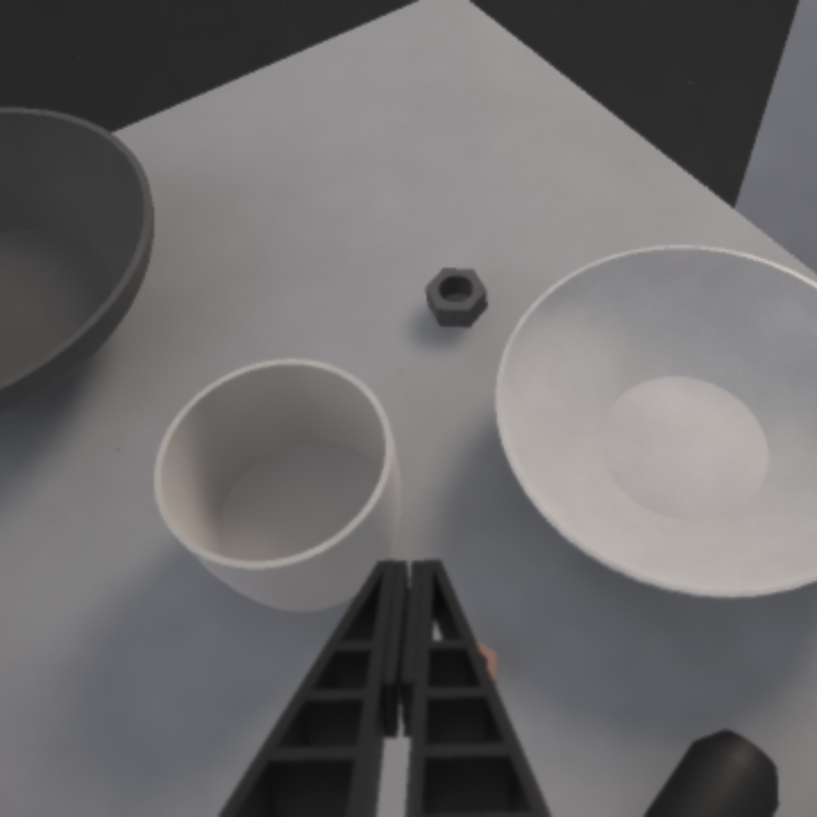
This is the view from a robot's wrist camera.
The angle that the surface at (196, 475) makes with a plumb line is 3 degrees.
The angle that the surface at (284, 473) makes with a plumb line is 90 degrees.
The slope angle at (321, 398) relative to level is 87 degrees.
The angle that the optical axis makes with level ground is 57 degrees.
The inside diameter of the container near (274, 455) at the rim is 5.9 centimetres.
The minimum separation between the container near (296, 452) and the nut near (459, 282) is 5.7 centimetres.
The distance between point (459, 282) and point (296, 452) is 8.7 centimetres.
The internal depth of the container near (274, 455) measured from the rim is 3.9 centimetres.
